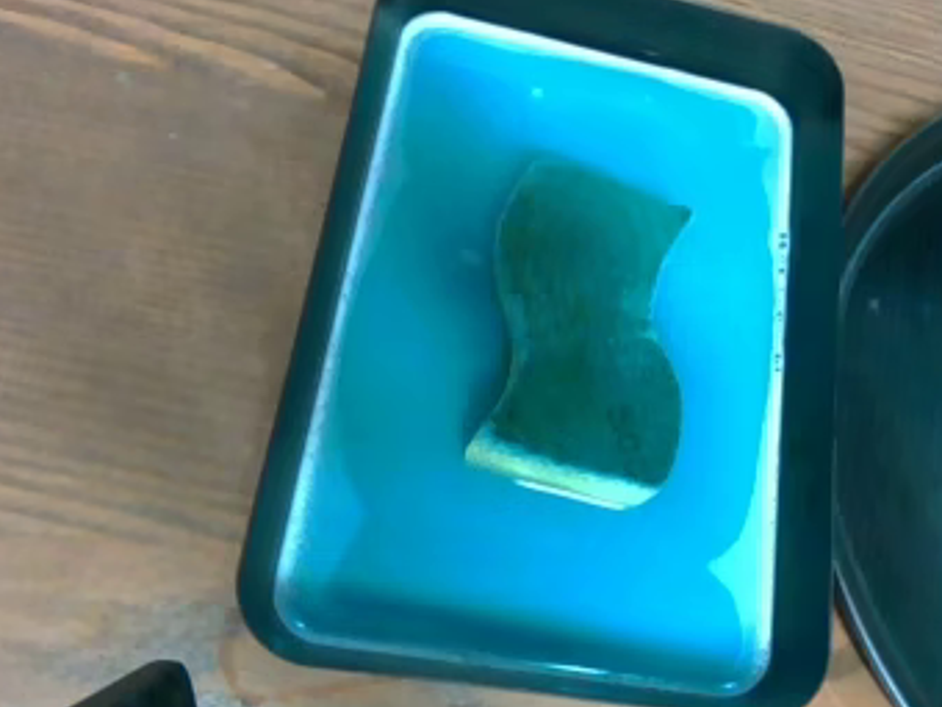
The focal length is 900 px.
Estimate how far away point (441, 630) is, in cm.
30.1
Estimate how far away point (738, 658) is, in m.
0.320
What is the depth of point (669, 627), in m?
0.317
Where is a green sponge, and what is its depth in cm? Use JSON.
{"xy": [574, 436], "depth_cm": 30.2}
